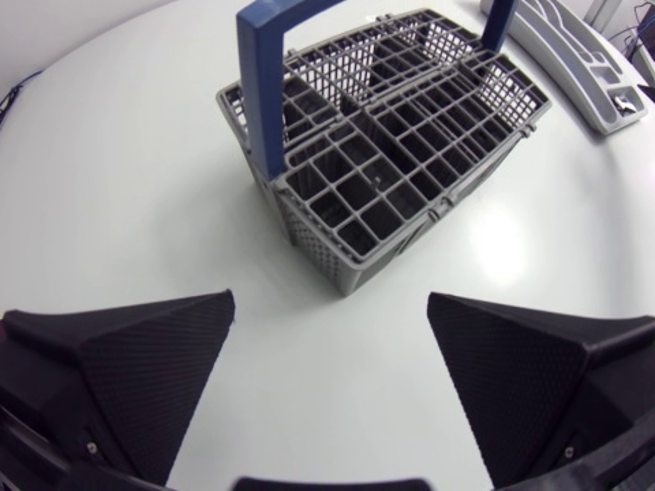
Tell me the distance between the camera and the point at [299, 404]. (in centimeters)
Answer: Looks like 23.0 centimeters.
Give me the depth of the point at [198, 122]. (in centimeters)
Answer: Maybe 31.6 centimeters.
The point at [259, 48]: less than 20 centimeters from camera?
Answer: Yep
